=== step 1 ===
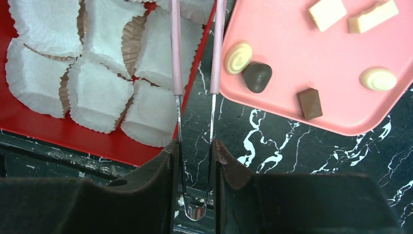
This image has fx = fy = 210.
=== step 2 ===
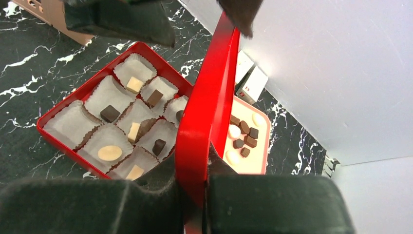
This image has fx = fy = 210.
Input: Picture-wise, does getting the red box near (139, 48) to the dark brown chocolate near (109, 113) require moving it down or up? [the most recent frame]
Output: down
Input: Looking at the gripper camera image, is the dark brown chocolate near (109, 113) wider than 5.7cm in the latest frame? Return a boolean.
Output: False
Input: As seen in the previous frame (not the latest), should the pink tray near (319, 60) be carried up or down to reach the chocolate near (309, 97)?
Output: down
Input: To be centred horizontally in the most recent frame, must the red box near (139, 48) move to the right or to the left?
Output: right
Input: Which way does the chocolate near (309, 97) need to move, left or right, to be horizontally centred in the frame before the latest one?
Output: left
